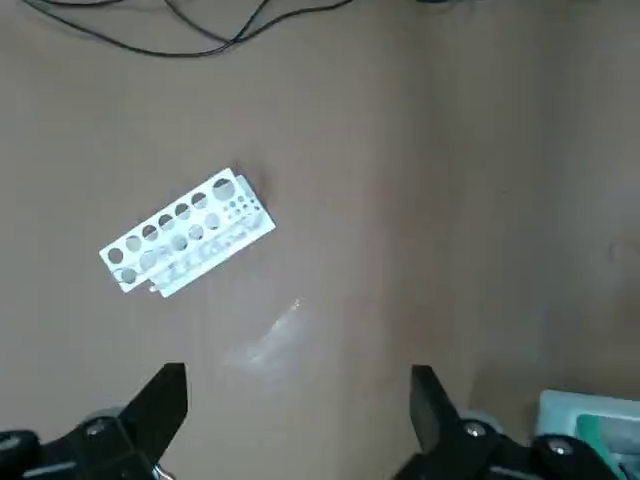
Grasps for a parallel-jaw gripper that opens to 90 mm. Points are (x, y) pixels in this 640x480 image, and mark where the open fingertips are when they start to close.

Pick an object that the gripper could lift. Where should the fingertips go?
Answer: [[166, 203], [196, 251]]

